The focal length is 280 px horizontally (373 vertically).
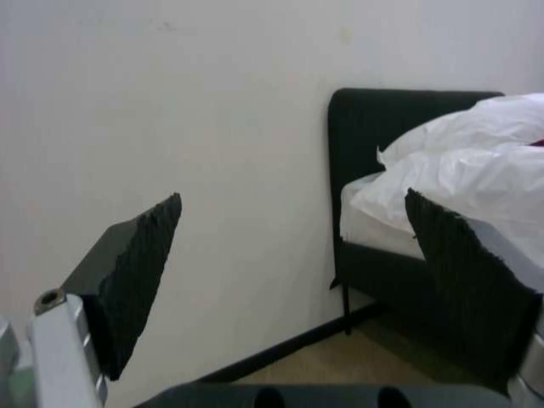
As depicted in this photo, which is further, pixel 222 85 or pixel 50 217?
pixel 222 85

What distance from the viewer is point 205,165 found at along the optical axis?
0.929 m

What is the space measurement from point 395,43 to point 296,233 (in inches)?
31.79

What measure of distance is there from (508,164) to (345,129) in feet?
1.892

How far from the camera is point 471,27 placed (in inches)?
58.06

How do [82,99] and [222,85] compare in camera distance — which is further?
[222,85]

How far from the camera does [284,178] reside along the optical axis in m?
1.058

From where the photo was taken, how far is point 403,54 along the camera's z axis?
50.51 inches

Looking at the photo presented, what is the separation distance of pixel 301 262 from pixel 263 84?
53.2 centimetres

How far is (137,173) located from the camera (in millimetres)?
843

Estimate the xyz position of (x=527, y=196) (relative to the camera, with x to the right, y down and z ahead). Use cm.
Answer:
(52.4, -1.3, 56.8)

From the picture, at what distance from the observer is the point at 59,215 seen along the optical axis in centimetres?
76.2

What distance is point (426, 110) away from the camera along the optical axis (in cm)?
129.3

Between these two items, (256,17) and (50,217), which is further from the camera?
(256,17)

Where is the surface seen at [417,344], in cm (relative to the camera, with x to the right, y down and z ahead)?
(54.2, 39.2, 102.8)

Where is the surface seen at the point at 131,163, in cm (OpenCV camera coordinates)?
(-42.7, -9.4, 83.3)

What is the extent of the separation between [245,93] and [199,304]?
0.571 meters

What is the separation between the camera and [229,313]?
0.982m

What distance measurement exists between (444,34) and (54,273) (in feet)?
5.865

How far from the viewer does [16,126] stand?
71.4 cm

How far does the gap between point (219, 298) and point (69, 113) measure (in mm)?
611
